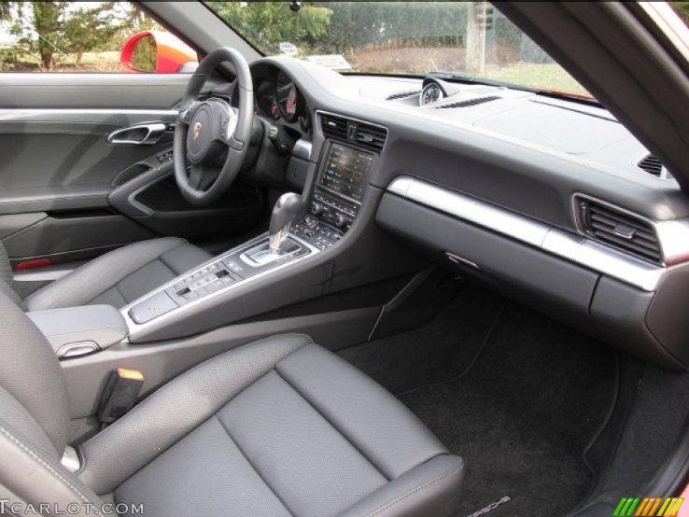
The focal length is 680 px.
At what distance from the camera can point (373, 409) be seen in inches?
57.7

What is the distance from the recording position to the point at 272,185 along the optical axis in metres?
2.57

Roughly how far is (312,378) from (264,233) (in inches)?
31.3

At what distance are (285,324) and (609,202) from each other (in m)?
1.02

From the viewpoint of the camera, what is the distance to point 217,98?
243cm

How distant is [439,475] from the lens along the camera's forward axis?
4.19 feet

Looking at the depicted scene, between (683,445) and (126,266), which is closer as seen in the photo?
(683,445)

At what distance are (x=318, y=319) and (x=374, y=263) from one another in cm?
26

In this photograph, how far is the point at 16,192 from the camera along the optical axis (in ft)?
8.56

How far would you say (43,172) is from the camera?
269 cm

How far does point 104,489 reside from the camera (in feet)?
4.47

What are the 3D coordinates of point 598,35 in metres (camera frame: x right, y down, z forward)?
(0.30, -0.26, 0.81)

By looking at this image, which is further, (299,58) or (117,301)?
(299,58)

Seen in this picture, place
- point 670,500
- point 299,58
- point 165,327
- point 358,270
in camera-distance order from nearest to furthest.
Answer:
point 670,500 → point 165,327 → point 358,270 → point 299,58

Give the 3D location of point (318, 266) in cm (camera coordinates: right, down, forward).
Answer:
(-8, 2, 204)

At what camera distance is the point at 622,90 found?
91 centimetres

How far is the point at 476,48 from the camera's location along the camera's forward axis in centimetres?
216

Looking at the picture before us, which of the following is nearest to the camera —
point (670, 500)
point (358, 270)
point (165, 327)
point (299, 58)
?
point (670, 500)

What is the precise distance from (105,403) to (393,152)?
1.03 meters

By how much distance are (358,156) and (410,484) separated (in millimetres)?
1131

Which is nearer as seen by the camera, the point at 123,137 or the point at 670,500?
the point at 670,500

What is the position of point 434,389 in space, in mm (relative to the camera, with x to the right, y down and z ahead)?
(303, 442, 2276)

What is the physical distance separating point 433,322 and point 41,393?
5.00 ft
